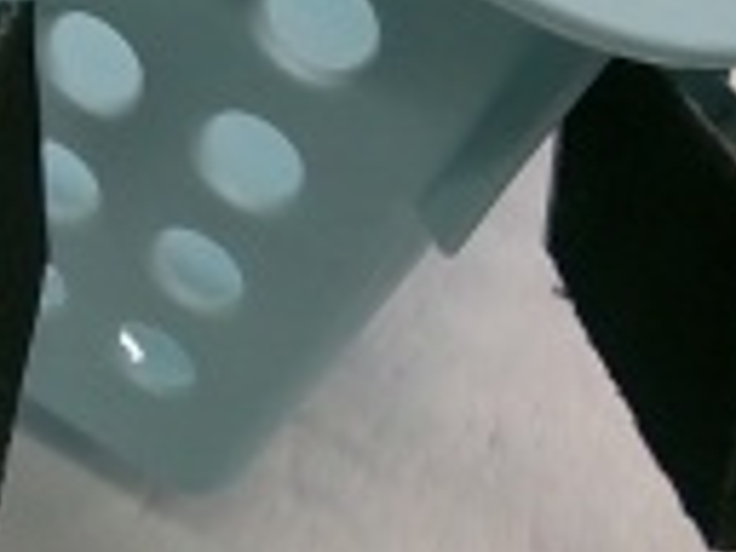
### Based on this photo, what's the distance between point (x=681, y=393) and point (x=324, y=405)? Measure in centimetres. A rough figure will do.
8 centimetres

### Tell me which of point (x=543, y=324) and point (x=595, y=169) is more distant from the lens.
point (x=543, y=324)

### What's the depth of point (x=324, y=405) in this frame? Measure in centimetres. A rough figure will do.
17 centimetres

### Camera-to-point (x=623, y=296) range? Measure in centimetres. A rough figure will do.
10 centimetres

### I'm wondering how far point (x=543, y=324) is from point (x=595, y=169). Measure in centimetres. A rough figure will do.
8 centimetres

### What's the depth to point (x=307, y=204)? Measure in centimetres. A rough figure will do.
10 centimetres

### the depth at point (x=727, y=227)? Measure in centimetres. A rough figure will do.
8 centimetres

